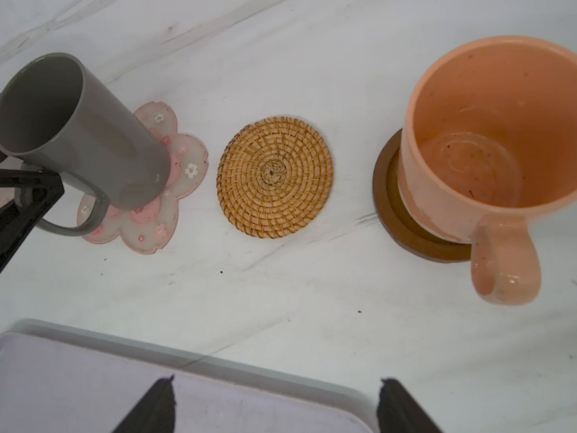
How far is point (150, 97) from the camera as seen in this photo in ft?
1.16

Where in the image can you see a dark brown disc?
(417,234)

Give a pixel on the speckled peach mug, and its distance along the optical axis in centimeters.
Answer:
(509,137), 22.7 centimeters

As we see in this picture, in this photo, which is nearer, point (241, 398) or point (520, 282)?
point (520, 282)

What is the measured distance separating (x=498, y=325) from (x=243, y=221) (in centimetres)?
20.3

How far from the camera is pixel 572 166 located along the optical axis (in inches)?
6.82

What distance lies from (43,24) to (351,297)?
51.8 centimetres

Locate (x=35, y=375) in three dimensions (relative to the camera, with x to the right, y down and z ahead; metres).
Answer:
(-0.240, 0.140, 0.302)

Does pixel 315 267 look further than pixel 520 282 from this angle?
Yes

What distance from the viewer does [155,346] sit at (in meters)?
0.28

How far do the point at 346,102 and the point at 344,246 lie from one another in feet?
0.40

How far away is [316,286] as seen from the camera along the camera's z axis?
266 mm

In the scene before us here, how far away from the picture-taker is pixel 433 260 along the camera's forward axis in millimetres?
244

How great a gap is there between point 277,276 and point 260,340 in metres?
0.05

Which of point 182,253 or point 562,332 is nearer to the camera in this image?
point 562,332

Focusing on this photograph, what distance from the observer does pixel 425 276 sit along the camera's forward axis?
249 mm

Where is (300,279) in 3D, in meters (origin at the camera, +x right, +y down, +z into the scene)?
(0.009, 0.047, 0.270)

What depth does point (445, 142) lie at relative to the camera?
0.816ft

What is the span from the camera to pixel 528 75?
0.599ft
